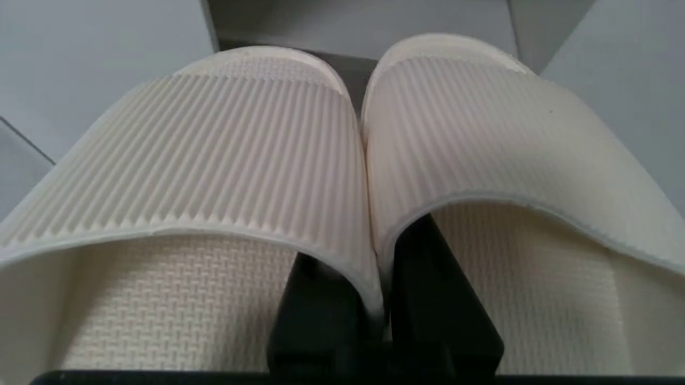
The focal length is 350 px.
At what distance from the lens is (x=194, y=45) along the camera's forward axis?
250 millimetres

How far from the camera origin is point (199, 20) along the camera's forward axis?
0.231m

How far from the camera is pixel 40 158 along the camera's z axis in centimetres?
42.2

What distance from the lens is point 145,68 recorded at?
10.83 inches
